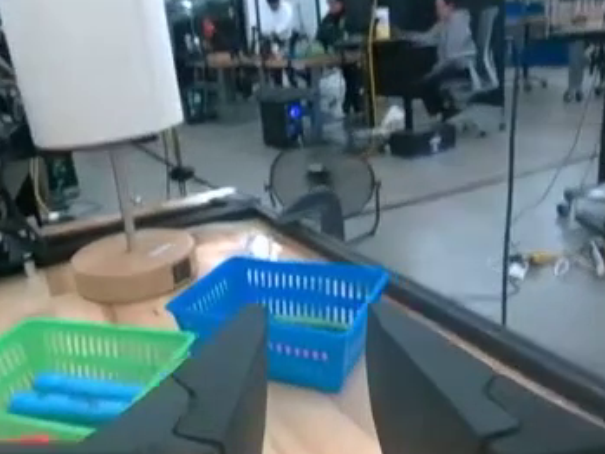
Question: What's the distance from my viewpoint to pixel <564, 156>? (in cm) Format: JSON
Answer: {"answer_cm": 435.9}

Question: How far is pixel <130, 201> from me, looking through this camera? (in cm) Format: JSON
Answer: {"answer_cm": 61.3}

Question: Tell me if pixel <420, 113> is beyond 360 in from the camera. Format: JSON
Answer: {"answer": false}

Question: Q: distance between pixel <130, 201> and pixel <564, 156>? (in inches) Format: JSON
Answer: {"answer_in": 171.3}

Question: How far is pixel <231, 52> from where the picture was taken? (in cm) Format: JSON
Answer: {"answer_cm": 540.5}

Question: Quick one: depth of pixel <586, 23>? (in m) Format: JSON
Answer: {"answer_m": 2.792}

